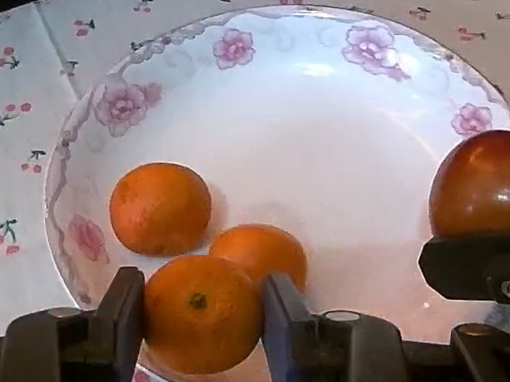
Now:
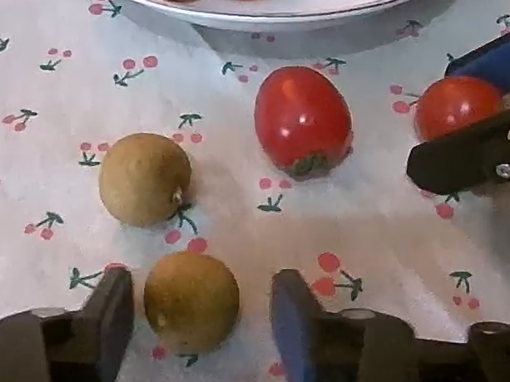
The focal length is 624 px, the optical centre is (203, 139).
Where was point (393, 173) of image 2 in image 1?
out of view
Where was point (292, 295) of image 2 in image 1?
on the gripper
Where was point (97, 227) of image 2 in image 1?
out of view
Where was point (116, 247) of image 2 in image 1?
out of view
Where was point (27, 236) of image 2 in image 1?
out of view
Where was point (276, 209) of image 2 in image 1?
out of view
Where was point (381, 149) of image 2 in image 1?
out of view
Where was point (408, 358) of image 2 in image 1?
on the gripper
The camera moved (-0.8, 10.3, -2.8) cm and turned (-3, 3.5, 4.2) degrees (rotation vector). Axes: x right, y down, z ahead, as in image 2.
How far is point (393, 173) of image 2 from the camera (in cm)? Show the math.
In image 1: out of view, so can't triangulate
Depth by eye ≈ 19.1 cm
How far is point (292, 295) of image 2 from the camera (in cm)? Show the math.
In image 1: it moves with the camera, so can't triangulate
Depth by eye ≈ 12.4 cm
